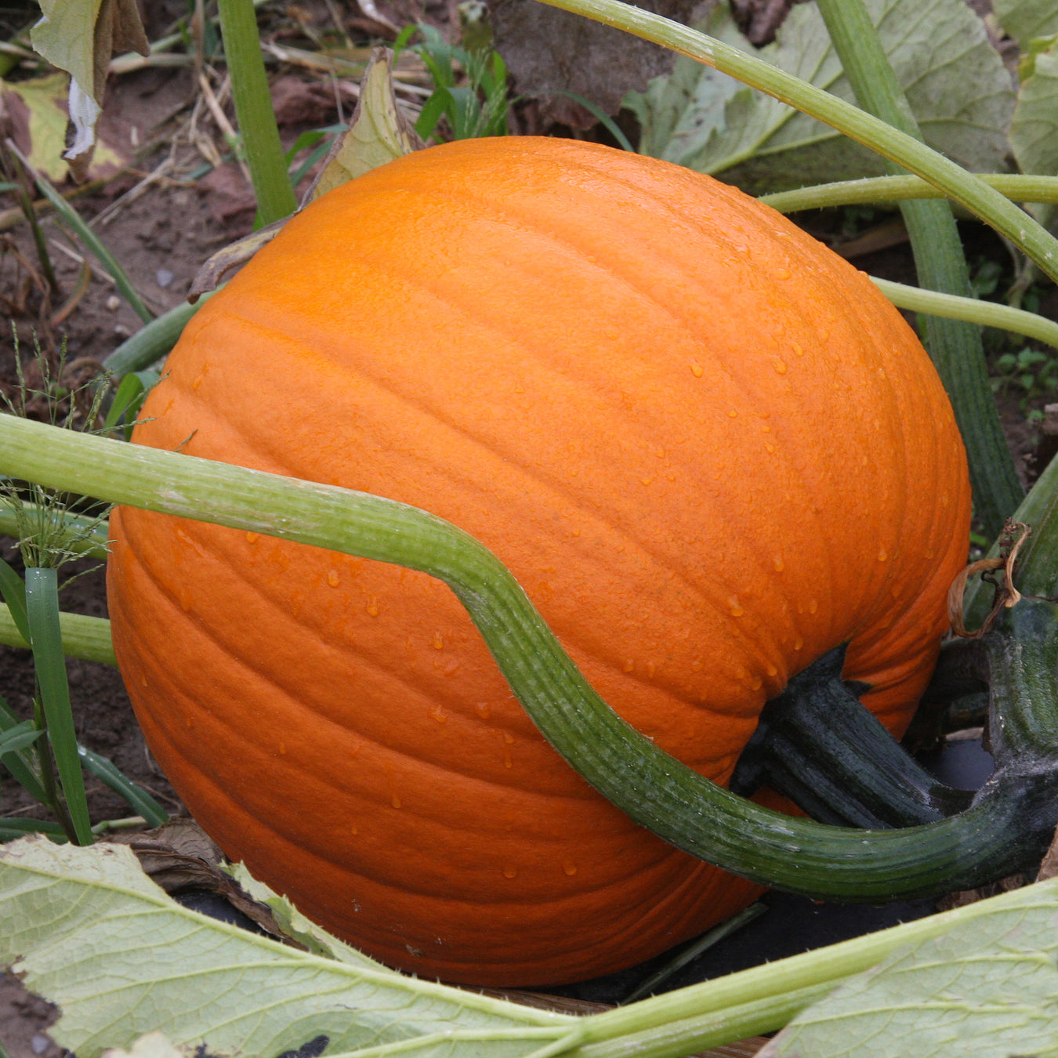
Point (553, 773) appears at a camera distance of 63.2 centimetres.
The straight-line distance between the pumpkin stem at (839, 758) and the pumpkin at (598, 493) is 13.6 centimetres.
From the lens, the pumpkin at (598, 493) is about 61.8 centimetres away.
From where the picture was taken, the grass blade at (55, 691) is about 67.6 centimetres away.
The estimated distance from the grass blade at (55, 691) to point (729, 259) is 28.9 centimetres.
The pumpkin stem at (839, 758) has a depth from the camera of 66.3 centimetres.
